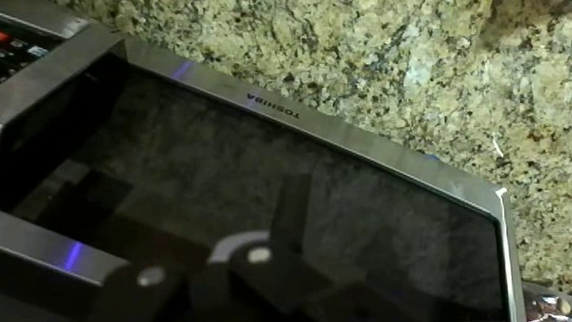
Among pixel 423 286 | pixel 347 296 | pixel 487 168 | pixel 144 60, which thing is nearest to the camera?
pixel 347 296

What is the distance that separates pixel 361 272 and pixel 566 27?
27.3 centimetres

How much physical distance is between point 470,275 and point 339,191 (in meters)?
0.117

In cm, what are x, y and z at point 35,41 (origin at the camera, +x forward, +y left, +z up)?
(50.6, 19.4, 9.4)

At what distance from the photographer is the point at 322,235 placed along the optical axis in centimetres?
43.0

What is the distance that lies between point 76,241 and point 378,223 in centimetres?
21.0

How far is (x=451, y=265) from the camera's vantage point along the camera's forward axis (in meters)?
0.445

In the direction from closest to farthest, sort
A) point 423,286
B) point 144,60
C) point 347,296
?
point 347,296 → point 423,286 → point 144,60

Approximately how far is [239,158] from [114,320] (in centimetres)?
36.8

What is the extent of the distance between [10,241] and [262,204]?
157mm

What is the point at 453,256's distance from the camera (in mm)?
453

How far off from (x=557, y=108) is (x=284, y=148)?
25.0cm

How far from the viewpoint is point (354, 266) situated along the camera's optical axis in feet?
1.367

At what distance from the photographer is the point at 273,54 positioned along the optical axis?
0.562 meters

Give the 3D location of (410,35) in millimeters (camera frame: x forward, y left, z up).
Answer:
(521, -109, 110)

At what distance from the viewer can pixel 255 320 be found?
0.114 meters

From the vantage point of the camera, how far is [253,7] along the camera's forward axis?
1.780ft

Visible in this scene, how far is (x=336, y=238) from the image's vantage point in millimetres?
433

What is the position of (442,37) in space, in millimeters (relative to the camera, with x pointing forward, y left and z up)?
(515, -136, 108)

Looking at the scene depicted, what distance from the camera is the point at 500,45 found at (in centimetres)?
50.6

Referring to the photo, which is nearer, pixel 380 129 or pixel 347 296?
pixel 347 296

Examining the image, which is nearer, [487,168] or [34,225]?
[34,225]

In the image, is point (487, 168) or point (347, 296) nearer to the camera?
point (347, 296)
